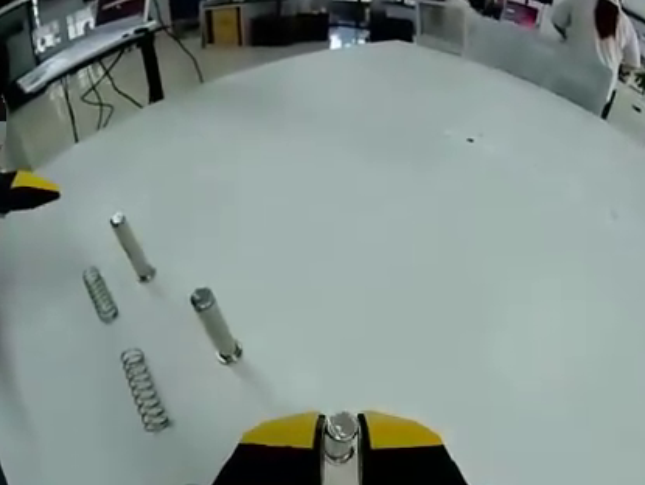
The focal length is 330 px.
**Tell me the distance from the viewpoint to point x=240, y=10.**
363.8 cm

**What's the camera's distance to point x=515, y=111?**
52.5 cm

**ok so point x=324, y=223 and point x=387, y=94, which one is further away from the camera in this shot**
point x=387, y=94

